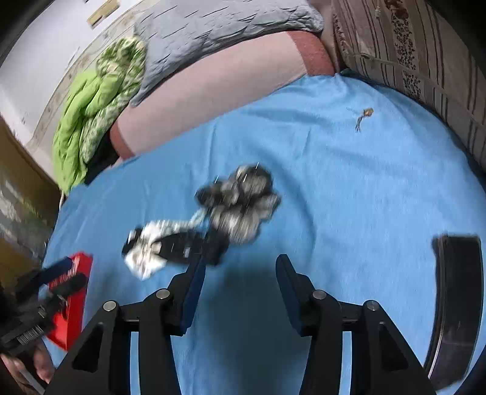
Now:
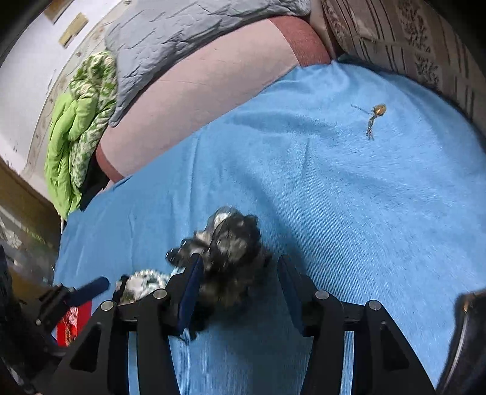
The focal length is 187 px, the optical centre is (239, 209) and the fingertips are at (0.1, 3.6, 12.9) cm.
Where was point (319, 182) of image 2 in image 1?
[317, 155]
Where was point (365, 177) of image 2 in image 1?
[353, 154]
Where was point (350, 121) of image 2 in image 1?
[344, 118]
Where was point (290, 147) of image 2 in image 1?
[295, 132]
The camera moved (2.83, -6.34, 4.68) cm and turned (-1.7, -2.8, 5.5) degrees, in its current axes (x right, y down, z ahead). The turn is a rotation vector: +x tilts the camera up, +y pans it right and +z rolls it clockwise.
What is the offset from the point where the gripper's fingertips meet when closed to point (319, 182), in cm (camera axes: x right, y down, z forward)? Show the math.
Match in image 1: (317, 155)
Lens distortion: too large to triangulate
Estimated depth ≈ 17.9 cm
Right of the camera ≈ 8.2 cm
Down from the camera ≈ -2.8 cm
From the fingertips = (right, down, depth) − fingertips = (8.2, -2.8, 17.9) − (0.1, 3.6, 12.9) = (8.1, -6.4, 5.0) cm
Between the fingers? no
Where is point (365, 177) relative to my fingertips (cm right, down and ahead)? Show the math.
Match in image 1: (353, 154)
Lens distortion: too large to triangulate
Estimated depth ≈ 15.4 cm
Right of the camera ≈ 12.6 cm
Down from the camera ≈ -3.2 cm
From the fingertips = (right, down, depth) − fingertips = (12.6, -3.2, 15.4) − (0.1, 3.6, 12.9) = (12.5, -6.8, 2.5) cm
Between the fingers? no
